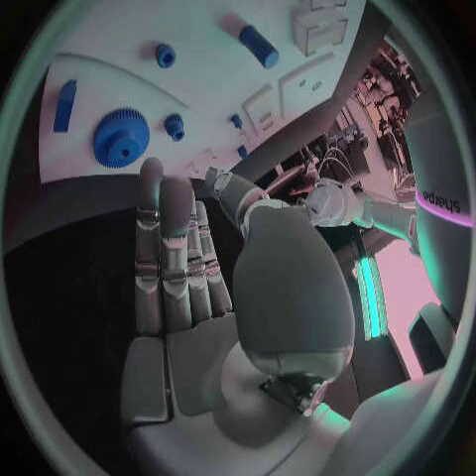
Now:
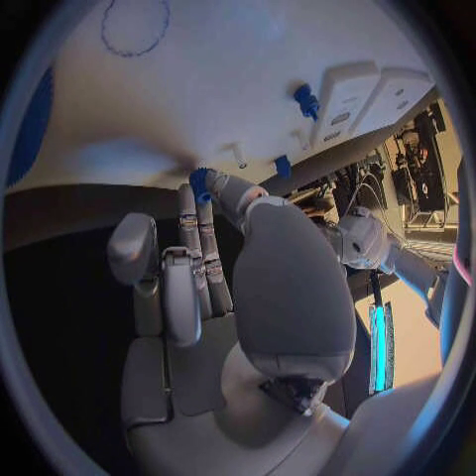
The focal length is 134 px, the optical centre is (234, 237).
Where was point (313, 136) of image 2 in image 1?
[255, 131]
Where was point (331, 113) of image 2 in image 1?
[256, 118]
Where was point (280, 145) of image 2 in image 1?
[235, 141]
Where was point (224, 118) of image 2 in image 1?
[201, 140]
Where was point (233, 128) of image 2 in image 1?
[205, 142]
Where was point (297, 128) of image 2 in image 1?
[242, 131]
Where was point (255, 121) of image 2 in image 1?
[215, 137]
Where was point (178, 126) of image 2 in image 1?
[183, 148]
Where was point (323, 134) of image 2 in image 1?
[260, 128]
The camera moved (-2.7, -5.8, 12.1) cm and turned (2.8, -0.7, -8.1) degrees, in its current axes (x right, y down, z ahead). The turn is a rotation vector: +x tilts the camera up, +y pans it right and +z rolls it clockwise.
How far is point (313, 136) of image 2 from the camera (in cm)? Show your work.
In image 1: (255, 131)
Lens distortion: too large to triangulate
Estimated depth ≈ 12.9 cm
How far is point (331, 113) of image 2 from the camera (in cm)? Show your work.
In image 1: (256, 118)
Lens distortion: too large to triangulate
Estimated depth ≈ 8.5 cm
